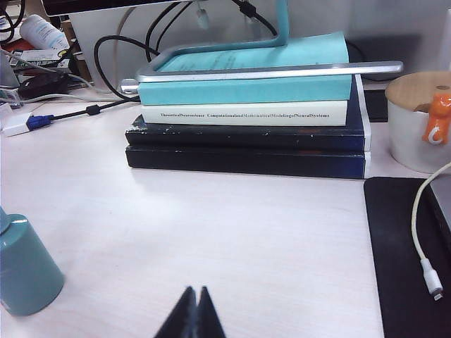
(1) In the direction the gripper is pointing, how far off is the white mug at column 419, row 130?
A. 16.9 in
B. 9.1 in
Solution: B. 9.1 in
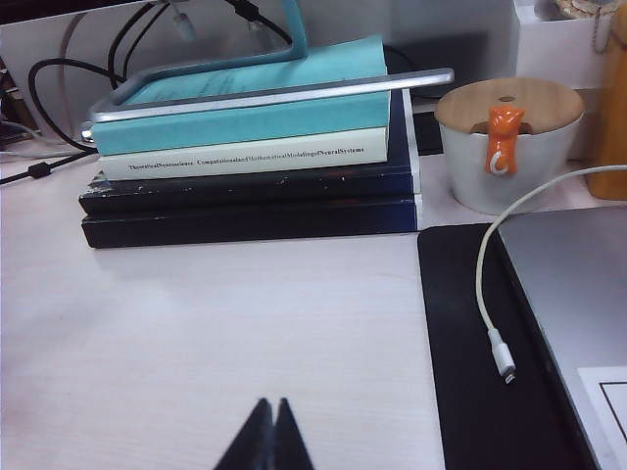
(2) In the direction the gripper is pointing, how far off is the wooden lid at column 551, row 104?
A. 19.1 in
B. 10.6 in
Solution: B. 10.6 in
